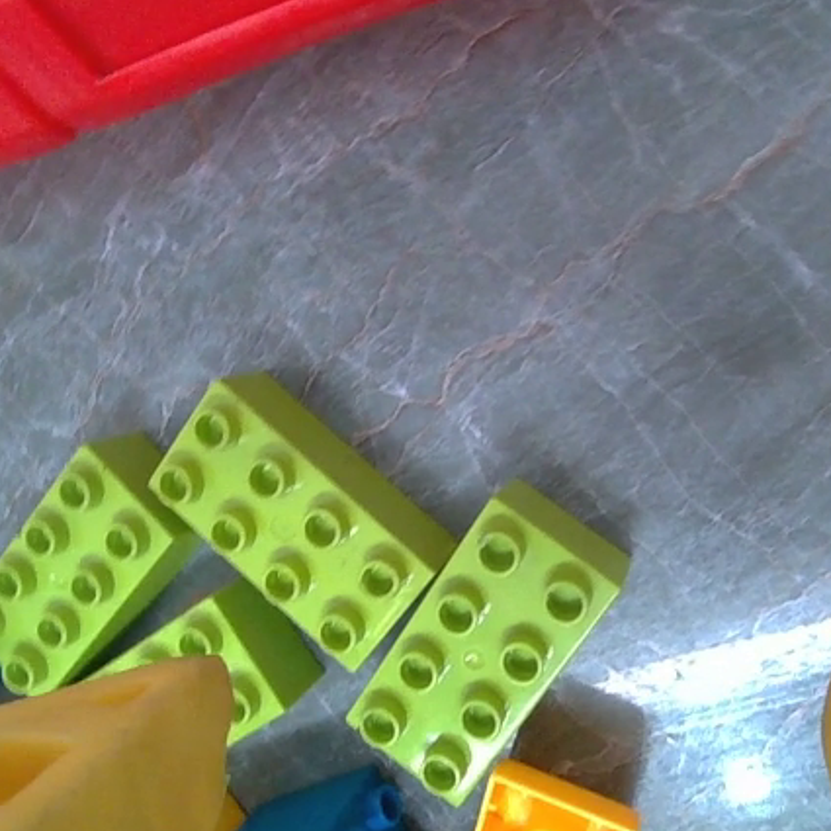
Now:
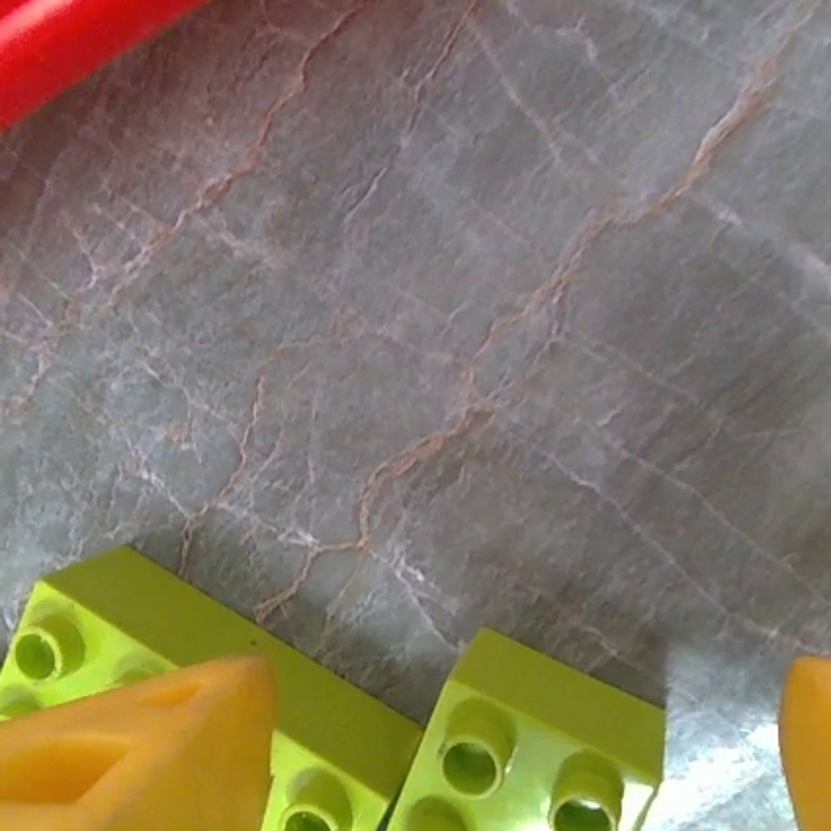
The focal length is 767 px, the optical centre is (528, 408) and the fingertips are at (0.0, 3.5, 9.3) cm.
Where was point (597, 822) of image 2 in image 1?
[573, 607]
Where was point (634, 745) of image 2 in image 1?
[608, 564]
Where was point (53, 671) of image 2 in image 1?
[221, 442]
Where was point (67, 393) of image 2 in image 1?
[243, 253]
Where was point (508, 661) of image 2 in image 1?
[532, 498]
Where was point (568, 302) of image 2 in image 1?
[623, 259]
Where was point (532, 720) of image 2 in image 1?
[544, 535]
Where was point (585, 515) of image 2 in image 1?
[604, 411]
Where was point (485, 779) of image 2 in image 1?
[505, 565]
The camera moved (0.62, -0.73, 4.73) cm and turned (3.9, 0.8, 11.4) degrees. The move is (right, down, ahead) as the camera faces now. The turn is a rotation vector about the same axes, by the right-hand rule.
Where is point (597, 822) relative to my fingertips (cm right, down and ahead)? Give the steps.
Same point in image 1: (573, 607)
Lens distortion: small
With the camera's turn undone = (573, 607) rotated by (-3.9, -0.8, -11.4) degrees = (608, 651)
Parallax in y = 651 − 822 = -171 px
Pixels from centre = 651 − 408 = 243 px
Depth = (focal length × move down − pixels from centre × move ahead) ÷ parallax = (767 × (-0.73) − 243 × 4.73) ÷ (-171) = (-559.91 − 1149.39) ÷ (-171) = -1709.3 ÷ (-171) = 10.0 cm
Right of the camera = (x − centre x) × depth ÷ focal length = (597 − 528) × 10.0 ÷ 767 = 0.9 cm
Down from the camera = (y − centre y) × depth ÷ focal length = (822 − 408) × 10.0 ÷ 767 = 5.4 cm
Offset = (right, down, depth) − fingertips = (0.9, 5.4, 10.0) − (0.0, 3.5, 9.3) = (0.9, 1.9, 0.7) cm
Between the fingers? no
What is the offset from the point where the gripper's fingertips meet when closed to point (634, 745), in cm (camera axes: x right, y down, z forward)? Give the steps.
Same point in image 1: (608, 564)
Lens distortion: small
With the camera's turn undone = (608, 564) rotated by (-3.9, -0.8, -11.4) degrees = (633, 600)
Parallax in y = 600 − 745 = -145 px
Pixels from centre = 600 − 408 = 192 px
Depth = (focal length × move down − pixels from centre × move ahead) ÷ parallax = (767 × (-0.73) − 192 × 4.73) ÷ (-145) = (-559.91 − 908.16) ÷ (-145) = -1468.07 ÷ (-145) = 10.1 cm
Right of the camera = (x − centre x) × depth ÷ focal length = (634 − 528) × 10.1 ÷ 767 = 1.4 cm
Down from the camera = (y − centre y) × depth ÷ focal length = (745 − 408) × 10.1 ÷ 767 = 4.4 cm
Offset = (right, down, depth) − fingertips = (1.4, 4.4, 10.1) − (0.0, 3.5, 9.3) = (1.4, 0.9, 0.8) cm
Between the fingers? maybe
